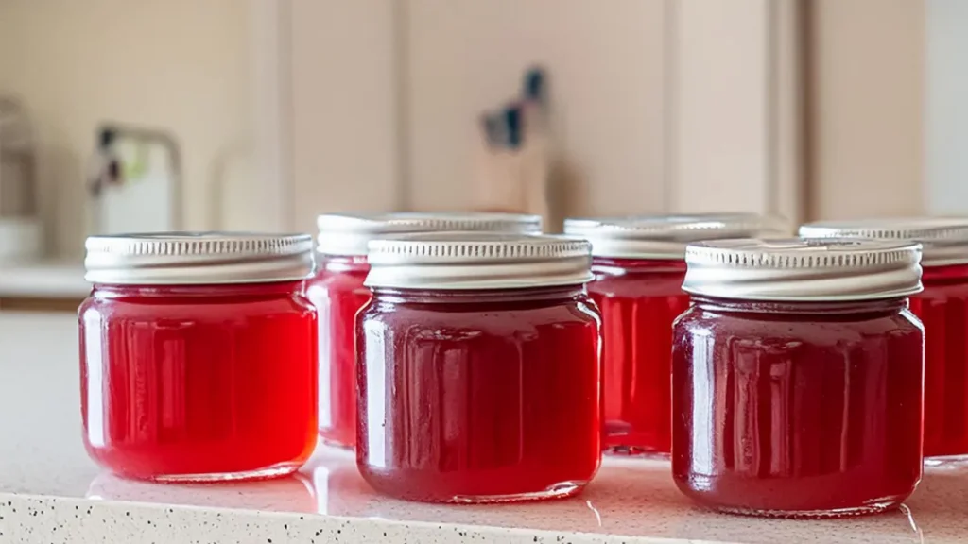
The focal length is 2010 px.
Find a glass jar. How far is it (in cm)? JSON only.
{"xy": [798, 377], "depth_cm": 60.6}
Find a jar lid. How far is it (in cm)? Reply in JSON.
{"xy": [803, 269], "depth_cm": 61.0}
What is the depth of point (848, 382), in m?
0.608
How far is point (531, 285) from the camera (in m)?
0.635
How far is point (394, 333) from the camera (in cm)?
63.7
